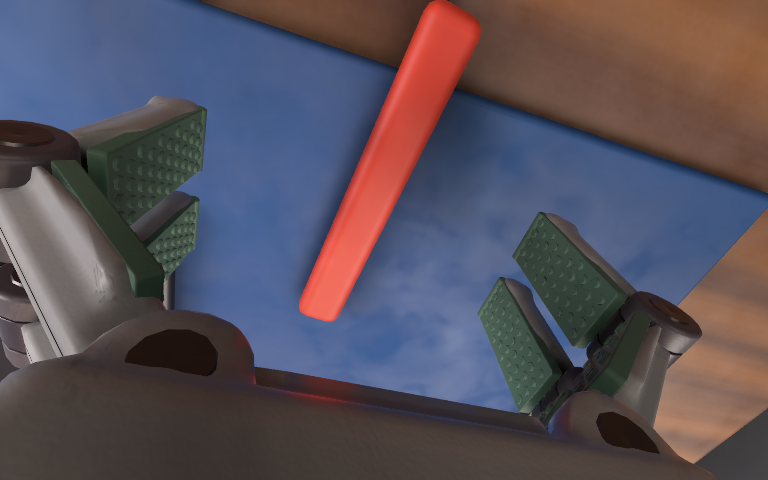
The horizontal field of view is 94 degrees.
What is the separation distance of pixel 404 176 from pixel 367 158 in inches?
0.66

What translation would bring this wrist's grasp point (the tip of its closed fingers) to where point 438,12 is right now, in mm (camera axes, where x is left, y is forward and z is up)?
(-24, -10, 71)

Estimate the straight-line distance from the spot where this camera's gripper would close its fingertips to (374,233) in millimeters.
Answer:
31

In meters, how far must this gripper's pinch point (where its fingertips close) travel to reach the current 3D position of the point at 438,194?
0.050

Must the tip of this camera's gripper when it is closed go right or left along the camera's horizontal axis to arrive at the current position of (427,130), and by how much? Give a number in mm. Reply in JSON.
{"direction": "right", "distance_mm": 23}

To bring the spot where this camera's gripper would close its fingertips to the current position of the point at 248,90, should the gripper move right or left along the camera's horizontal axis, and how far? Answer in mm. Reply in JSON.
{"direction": "left", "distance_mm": 46}

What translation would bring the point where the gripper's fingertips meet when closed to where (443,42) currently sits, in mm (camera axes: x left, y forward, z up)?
(-27, -7, 63)

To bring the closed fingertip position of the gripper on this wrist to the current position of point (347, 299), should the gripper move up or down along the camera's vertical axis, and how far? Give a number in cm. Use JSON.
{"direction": "down", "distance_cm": 3.6}

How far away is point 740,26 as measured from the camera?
141mm

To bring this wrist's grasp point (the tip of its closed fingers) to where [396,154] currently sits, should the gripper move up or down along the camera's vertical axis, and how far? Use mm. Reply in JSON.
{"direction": "up", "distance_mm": 29}

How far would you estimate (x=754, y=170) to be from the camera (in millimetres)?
173

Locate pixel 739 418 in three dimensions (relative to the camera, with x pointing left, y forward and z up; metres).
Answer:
(-0.276, 0.280, -0.139)

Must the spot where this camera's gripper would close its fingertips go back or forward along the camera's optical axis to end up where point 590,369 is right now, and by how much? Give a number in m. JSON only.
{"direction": "back", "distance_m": 0.059}

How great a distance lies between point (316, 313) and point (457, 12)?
0.141m

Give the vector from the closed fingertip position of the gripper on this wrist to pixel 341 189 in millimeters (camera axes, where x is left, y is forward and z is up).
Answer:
(13, 32, 18)

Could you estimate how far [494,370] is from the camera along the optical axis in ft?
0.746

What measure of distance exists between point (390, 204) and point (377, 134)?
0.030 m

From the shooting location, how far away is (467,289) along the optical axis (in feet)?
0.634

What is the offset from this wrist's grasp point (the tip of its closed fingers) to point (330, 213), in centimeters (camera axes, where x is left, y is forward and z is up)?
(1.8, 3.8, 0.8)

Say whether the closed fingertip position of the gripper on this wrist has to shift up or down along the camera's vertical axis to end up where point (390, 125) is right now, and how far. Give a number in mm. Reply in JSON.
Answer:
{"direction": "up", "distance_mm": 39}
